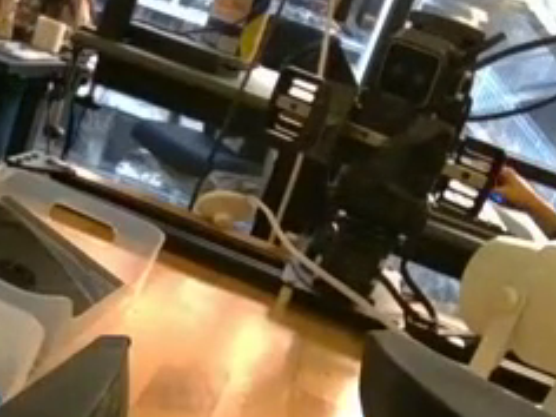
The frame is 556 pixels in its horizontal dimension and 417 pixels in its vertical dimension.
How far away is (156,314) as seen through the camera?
0.623 meters

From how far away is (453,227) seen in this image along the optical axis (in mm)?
1086

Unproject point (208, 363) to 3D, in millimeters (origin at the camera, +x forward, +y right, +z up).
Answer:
(574, -54, -118)

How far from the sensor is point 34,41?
2.404 meters

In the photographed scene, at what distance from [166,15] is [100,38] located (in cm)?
17.3

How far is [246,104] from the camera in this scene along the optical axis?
1.080 meters

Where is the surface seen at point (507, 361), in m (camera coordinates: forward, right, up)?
(0.753, 0.213, -0.146)

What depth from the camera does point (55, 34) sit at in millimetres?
2404

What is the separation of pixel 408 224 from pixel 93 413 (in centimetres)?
69.8

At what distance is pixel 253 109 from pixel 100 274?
59.6 centimetres

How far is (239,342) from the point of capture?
0.635 meters

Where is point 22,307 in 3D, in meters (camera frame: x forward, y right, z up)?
(0.383, -0.134, -0.052)

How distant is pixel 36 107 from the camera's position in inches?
97.83

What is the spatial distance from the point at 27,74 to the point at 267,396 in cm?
174.1

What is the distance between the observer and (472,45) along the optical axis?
672mm

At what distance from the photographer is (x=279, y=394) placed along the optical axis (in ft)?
1.877

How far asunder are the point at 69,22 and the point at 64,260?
2.211 m
